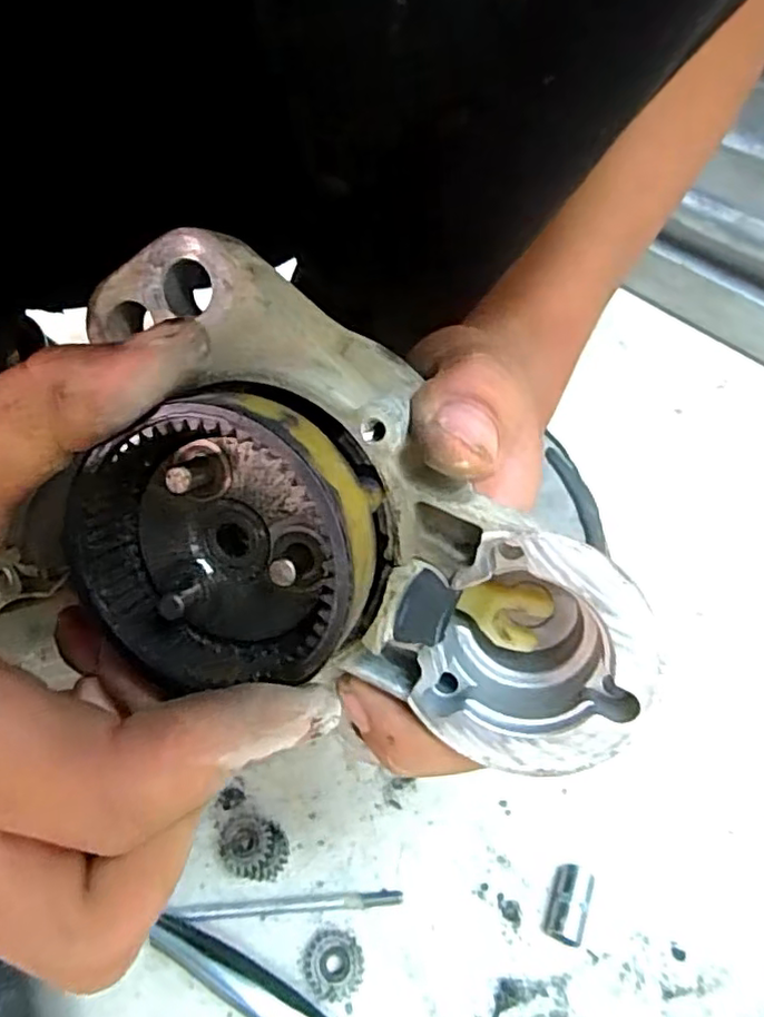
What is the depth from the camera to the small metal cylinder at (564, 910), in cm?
25.6
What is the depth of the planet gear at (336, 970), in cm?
24.8
